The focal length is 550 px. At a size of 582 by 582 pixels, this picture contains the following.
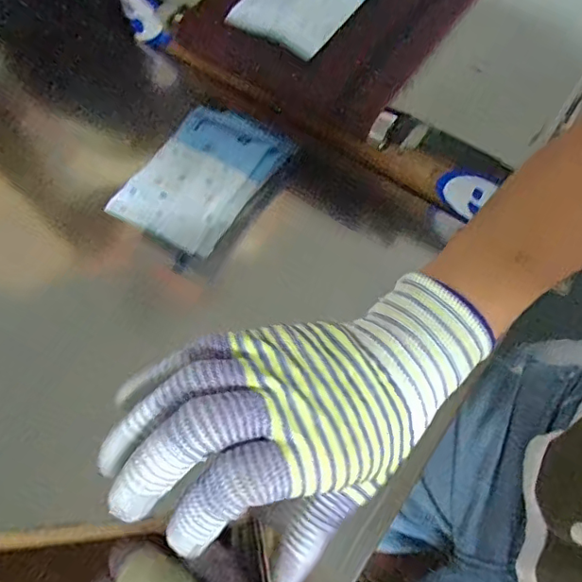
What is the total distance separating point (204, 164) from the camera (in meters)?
0.47

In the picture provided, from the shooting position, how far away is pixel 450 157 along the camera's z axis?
44.0 centimetres

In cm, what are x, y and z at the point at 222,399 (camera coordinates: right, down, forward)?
(-2.5, 4.1, 20.8)

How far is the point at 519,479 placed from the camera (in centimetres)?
43.1

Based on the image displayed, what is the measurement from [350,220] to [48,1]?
1.709ft

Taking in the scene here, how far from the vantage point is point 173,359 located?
0.23 m

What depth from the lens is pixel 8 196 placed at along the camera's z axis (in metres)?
0.56

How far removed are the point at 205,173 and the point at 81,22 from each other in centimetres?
47.3

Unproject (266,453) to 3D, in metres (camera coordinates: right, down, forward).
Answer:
(-0.009, 0.060, 0.204)

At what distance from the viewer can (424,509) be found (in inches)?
19.59

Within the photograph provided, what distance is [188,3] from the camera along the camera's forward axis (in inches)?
19.55

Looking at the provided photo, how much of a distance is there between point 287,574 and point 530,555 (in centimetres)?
23.7

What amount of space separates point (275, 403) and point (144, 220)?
28.3 centimetres

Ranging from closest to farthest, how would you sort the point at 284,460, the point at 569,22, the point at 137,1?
the point at 284,460
the point at 137,1
the point at 569,22

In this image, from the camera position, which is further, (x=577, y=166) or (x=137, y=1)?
(x=137, y=1)

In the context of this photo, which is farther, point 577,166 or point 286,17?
point 286,17

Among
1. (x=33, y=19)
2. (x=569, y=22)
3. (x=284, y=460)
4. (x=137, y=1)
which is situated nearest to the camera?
(x=284, y=460)

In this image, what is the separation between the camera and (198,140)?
1.552ft

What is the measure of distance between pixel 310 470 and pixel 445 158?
320 mm

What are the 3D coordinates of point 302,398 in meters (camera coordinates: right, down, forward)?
(0.005, 0.042, 0.213)

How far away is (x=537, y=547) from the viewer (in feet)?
1.25

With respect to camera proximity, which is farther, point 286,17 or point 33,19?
point 33,19
